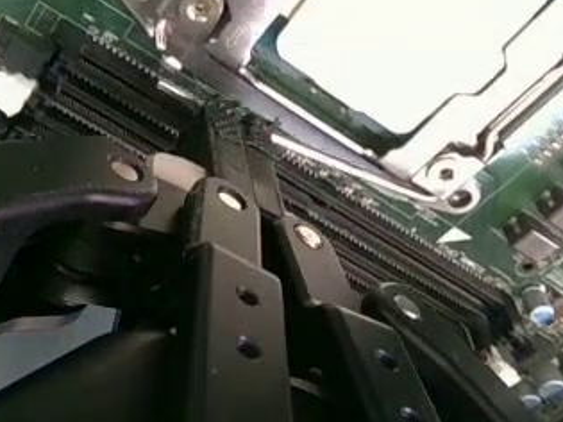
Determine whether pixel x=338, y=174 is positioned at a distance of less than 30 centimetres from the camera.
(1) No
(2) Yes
2
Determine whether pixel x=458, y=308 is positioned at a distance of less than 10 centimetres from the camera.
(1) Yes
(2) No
2
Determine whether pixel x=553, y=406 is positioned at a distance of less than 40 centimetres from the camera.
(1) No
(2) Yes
2
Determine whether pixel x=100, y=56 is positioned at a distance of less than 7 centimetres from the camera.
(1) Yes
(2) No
2
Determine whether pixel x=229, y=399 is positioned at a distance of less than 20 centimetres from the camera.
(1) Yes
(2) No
1
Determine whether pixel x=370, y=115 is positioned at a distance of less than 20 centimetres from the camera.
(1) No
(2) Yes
2
